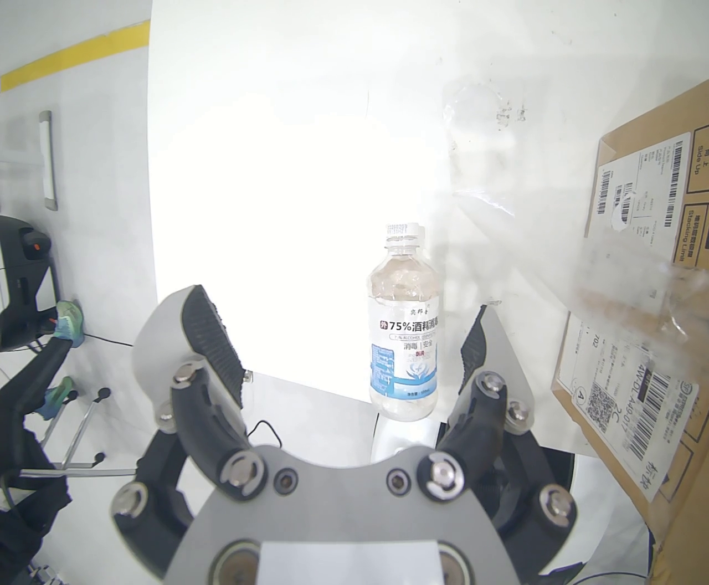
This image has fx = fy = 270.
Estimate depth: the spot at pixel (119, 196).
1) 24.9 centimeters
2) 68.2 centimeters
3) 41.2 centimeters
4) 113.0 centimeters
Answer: 4
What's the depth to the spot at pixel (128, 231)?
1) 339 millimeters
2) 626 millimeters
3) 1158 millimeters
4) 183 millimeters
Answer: 3
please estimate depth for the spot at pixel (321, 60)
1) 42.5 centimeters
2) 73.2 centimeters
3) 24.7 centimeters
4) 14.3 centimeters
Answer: 3
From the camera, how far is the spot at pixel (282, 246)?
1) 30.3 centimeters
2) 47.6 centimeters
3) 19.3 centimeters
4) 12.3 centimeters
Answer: 1
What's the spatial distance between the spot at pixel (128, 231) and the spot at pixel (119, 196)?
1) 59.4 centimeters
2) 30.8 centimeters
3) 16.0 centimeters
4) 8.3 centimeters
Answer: 3
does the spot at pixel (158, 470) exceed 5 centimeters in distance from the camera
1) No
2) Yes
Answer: 2
